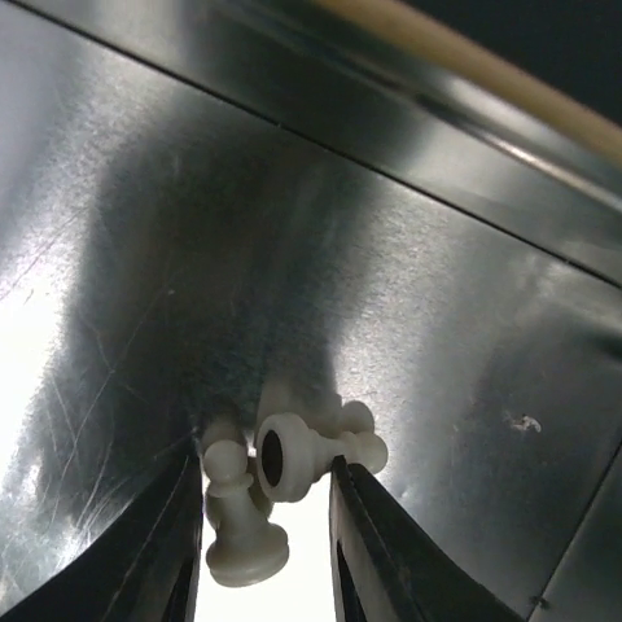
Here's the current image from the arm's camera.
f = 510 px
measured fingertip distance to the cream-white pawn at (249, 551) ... 1.1 centimetres
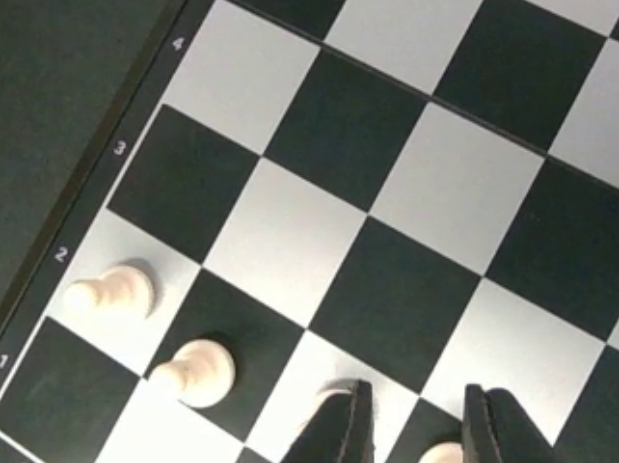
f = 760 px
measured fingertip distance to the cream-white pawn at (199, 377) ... 9.3 centimetres
